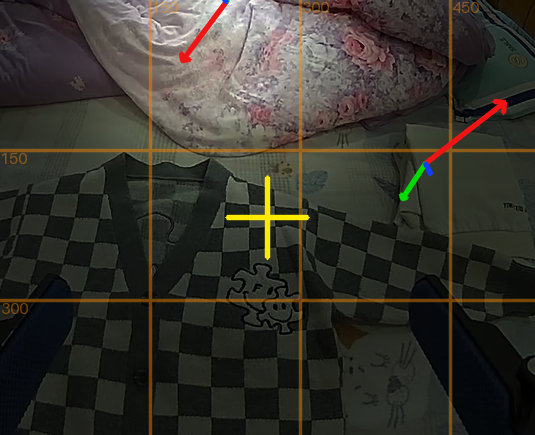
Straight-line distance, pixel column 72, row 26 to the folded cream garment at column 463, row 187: 1005 mm.
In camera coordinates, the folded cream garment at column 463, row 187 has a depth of 769 mm.
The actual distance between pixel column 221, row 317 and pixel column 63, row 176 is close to 438 mm.
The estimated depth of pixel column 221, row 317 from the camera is 623 mm.
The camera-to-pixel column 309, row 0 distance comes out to 881 mm.
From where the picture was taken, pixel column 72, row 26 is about 907 mm away.
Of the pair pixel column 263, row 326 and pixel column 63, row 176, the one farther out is pixel column 63, row 176.
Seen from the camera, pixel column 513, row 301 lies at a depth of 654 mm.
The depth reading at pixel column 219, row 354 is 591 mm.
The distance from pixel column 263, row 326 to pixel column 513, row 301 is 451 mm.
